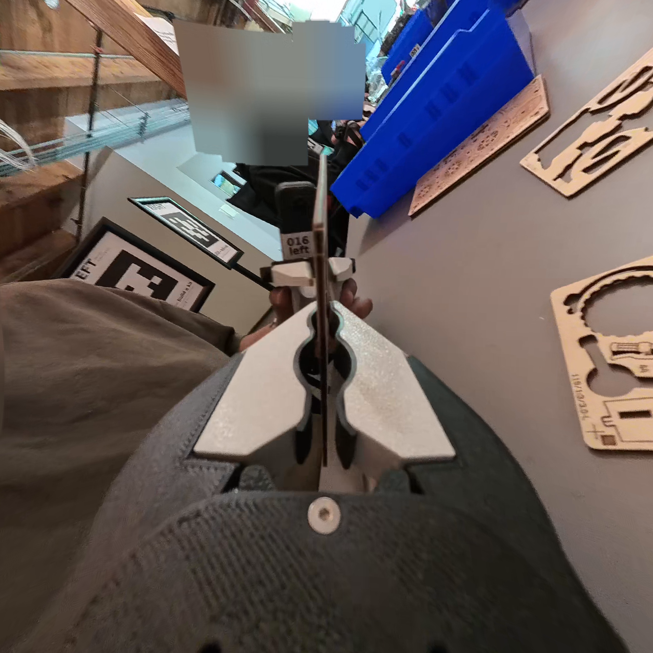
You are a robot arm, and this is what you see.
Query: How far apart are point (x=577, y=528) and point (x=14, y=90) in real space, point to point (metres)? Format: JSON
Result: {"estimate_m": 4.490}
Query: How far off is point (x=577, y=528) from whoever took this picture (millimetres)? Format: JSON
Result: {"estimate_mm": 109}
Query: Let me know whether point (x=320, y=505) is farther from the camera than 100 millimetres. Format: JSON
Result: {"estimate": false}
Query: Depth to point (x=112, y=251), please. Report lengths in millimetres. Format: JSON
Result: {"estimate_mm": 707}
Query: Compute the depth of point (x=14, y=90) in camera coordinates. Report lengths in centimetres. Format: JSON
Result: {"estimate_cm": 254.9}
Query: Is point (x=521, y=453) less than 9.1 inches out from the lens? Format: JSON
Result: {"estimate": true}
